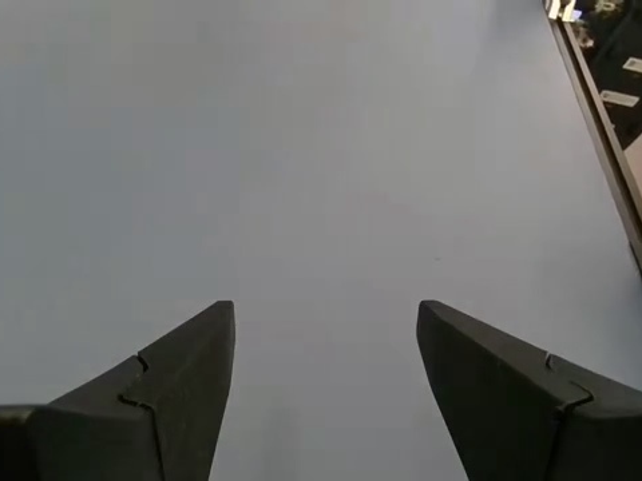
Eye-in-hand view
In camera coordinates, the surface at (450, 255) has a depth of 23 cm.
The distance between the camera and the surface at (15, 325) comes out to 16 cm.
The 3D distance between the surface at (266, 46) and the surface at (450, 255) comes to 20 cm.
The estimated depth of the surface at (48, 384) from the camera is 15 cm.
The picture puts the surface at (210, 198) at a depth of 22 cm.
